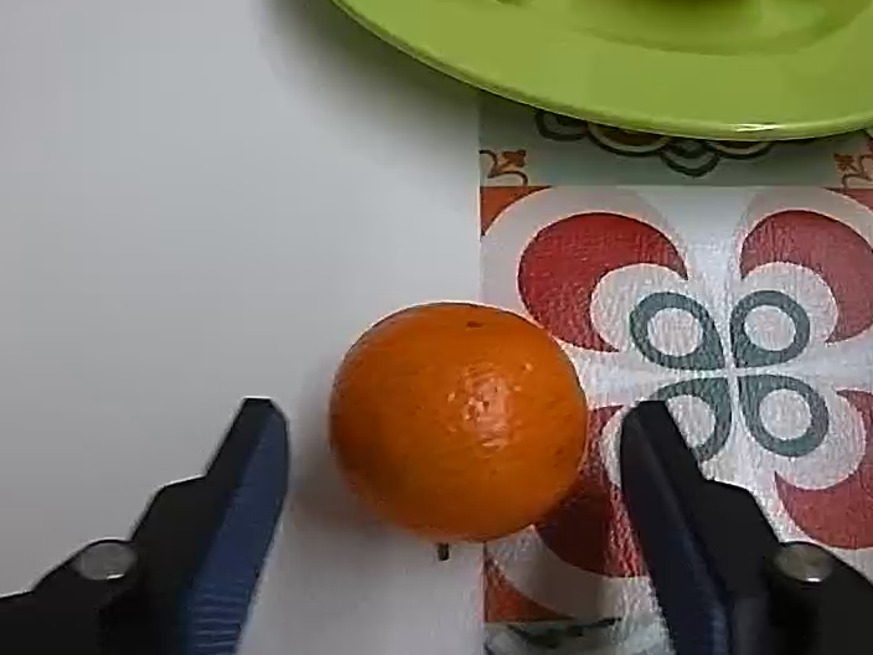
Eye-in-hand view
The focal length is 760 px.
Would the NumPy slice img[:, :img.shape[1] // 2] include the part of the plate at pixel [595, 37]? -> no
If the plate at pixel [595, 37] were shoved to the right across the picture, would it head toward the edge or the middle? -> the edge
